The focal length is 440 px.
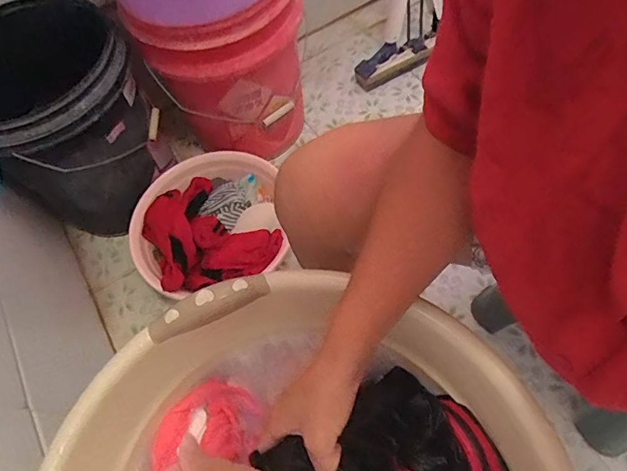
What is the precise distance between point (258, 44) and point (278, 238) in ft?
1.134

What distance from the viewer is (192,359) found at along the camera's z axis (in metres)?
0.452

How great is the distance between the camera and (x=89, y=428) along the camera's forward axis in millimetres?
383

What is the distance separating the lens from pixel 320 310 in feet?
1.431

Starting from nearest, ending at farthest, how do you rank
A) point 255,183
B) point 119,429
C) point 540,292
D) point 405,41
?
point 540,292
point 119,429
point 255,183
point 405,41

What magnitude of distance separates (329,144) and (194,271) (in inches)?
20.46

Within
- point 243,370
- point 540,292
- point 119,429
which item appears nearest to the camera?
point 540,292

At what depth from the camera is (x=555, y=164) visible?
0.789 feet

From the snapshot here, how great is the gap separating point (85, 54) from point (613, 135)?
3.735 ft

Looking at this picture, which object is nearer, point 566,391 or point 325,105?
point 566,391

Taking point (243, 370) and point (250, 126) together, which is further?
point (250, 126)

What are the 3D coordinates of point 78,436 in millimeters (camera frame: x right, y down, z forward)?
(-202, 172, 375)

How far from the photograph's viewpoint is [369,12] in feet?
4.087

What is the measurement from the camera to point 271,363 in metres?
0.472

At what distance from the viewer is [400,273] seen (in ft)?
1.106

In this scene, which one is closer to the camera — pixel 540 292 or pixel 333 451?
pixel 540 292

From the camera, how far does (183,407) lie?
1.484 ft

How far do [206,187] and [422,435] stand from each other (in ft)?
2.210

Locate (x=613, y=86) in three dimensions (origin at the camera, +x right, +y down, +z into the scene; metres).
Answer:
(0.139, -0.069, 0.203)

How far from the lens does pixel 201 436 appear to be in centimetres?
44.3

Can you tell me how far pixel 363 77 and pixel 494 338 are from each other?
2.226 ft

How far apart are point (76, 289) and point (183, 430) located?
558 mm

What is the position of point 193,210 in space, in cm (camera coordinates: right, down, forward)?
(-24.6, -5.0, 89.2)
